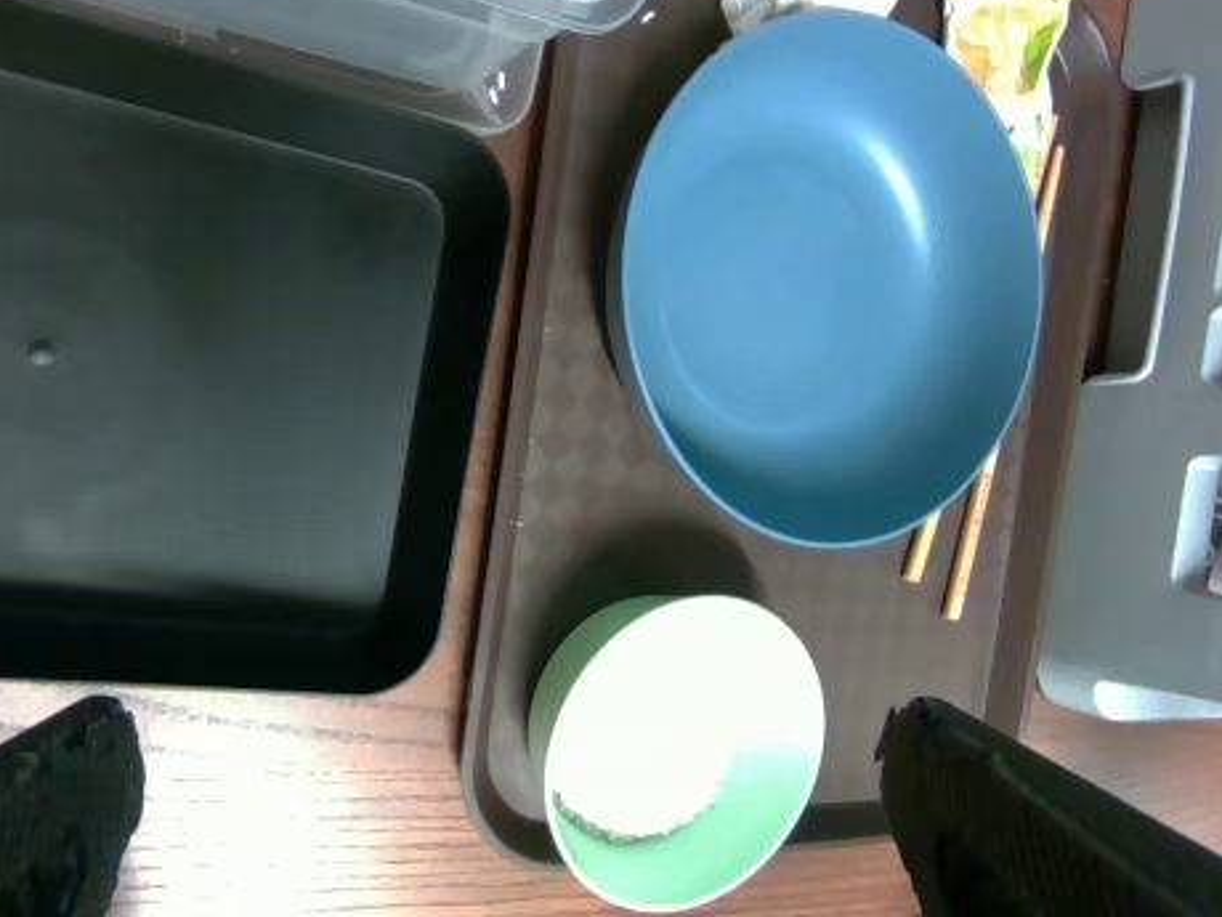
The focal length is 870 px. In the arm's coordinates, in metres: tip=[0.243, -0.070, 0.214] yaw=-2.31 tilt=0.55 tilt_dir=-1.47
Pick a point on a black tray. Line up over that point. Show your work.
Black tray: at (81, 275)
Spot straight below the gripper: (262, 501)
Error right in the picture ~ -0.056 m
Error up in the picture ~ 0.075 m
Picture right, in the arm's axes = (cos(yaw), sin(yaw)) = (cos(-2.31), sin(-2.31)) = (-0.674, -0.739)
Picture up, in the arm's axes = (-sin(yaw), cos(yaw)) = (0.739, -0.674)
Move = error right * picture right + error up * picture up = -0.056 * (-0.674, -0.739) + 0.075 * (0.739, -0.674) = (0.093, -0.009) m
New position = tip + move = (0.243, -0.070) + (0.093, -0.009) = (0.336, -0.079) m
Length of the move = sqrt(0.093**2 + (-0.009)**2) = 0.093 m
Already lined up (within 0.02 m)? 0.093 >= 0.02, so no
